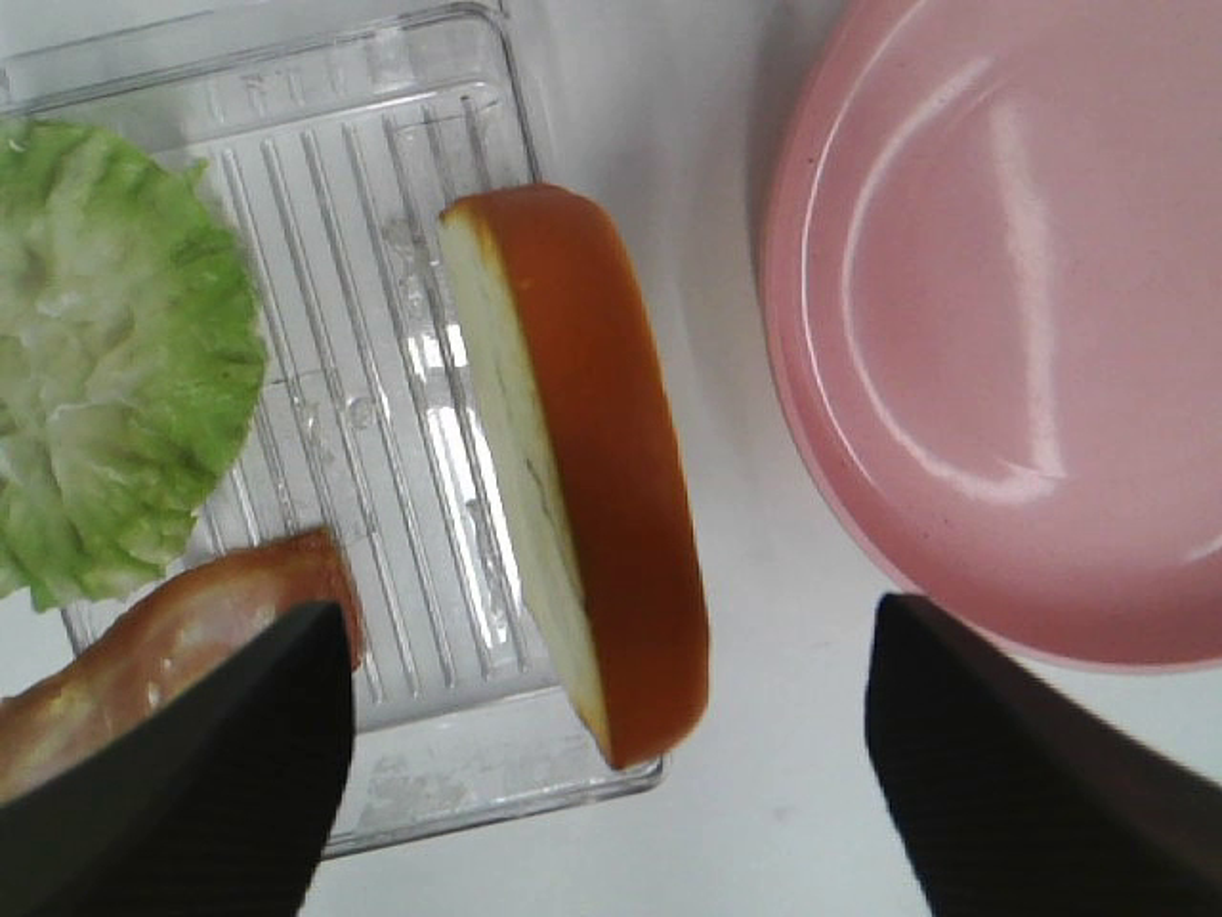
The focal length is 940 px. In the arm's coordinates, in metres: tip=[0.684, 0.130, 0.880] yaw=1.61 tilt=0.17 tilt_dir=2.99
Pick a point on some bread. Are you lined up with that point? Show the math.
Bread: at (566, 373)
Going straight down, the gripper lands at: (601, 616)
Gap right in the image ~ -0.006 m
Gap up in the image ~ 0.034 m
Image right, in the arm's axes = (cos(yaw), sin(yaw)) = (cos(1.61), sin(1.61)) = (-0.039, 0.999)
Image up, in the arm's axes = (-sin(yaw), cos(yaw)) = (-0.999, -0.039)
Move = gap right * image right + gap up * image up = -0.006 * (-0.039, 0.999) + 0.034 * (-0.999, -0.039) = (-0.034, -0.007) m
Goal = tip + move = (0.684, 0.130) + (-0.034, -0.007) = (0.650, 0.123) m
Distance to move = sqrt((-0.034)**2 + (-0.007)**2) = 0.035 m
Lined up (within 0.02 m)? 0.035 >= 0.02, so no
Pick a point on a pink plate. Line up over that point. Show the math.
Pink plate: at (990, 277)
Going straight down, the gripper lands at: (601, 616)
Gap right in the image ~ 0.112 m
Gap up in the image ~ 0.043 m
Image right, in the arm's axes = (cos(yaw), sin(yaw)) = (cos(1.61), sin(1.61)) = (-0.039, 0.999)
Image up, in the arm's axes = (-sin(yaw), cos(yaw)) = (-0.999, -0.039)
Move = gap right * image right + gap up * image up = 0.112 * (-0.039, 0.999) + 0.043 * (-0.999, -0.039) = (-0.047, 0.110) m
Goal = tip + move = (0.684, 0.130) + (-0.047, 0.110) = (0.637, 0.240) m
Distance to move = sqrt((-0.047)**2 + 0.110**2) = 0.120 m
Lined up to begin with (within 0.02 m)? 0.120 >= 0.02, so no
